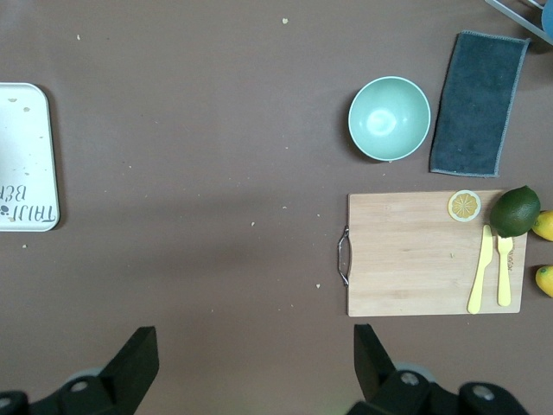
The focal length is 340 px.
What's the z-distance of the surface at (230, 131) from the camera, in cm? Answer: Somewhere near 59.7 centimeters.
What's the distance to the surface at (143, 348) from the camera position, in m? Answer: Its depth is about 0.133 meters.
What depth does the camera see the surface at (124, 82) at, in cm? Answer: About 58.6 centimeters.
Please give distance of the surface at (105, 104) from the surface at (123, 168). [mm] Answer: Just about 116 millimeters.
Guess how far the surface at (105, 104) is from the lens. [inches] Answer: About 23.3 inches from the camera.
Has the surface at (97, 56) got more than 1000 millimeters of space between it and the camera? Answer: No
